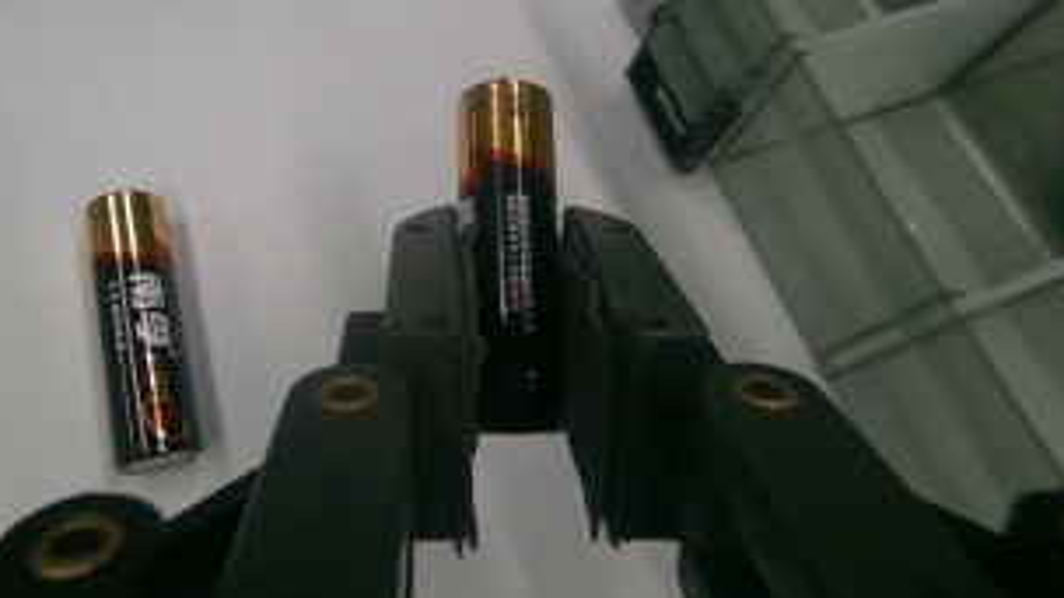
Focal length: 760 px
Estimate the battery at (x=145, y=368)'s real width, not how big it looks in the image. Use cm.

1.3 cm.

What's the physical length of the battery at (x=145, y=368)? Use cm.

4.9 cm.

